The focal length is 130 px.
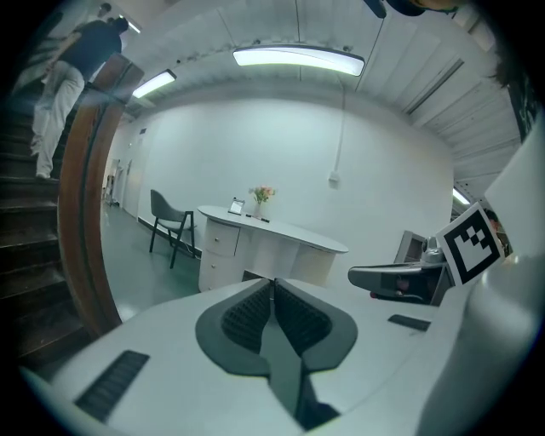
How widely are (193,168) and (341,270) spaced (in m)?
2.26

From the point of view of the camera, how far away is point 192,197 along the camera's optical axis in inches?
62.46

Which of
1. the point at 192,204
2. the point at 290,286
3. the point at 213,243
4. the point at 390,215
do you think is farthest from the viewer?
the point at 192,204

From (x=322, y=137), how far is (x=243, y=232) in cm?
129.3

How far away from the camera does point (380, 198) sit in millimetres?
1153

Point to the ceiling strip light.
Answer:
(299,58)

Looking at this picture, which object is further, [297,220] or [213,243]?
[297,220]

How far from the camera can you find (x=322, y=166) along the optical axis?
126.4cm

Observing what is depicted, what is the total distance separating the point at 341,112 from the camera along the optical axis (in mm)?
1189

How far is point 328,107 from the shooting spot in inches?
47.88

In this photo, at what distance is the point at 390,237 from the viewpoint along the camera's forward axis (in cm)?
113.7

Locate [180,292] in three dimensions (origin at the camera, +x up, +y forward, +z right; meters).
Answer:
(-0.695, 0.918, -0.832)

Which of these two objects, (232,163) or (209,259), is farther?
(232,163)

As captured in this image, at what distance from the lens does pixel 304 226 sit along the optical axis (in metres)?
1.32

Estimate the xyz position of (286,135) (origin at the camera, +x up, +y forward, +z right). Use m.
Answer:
(0.909, 1.321, 0.162)

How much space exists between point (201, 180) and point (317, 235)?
5.083ft

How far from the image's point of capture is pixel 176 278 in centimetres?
107.4

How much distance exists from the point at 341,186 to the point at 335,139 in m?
0.55
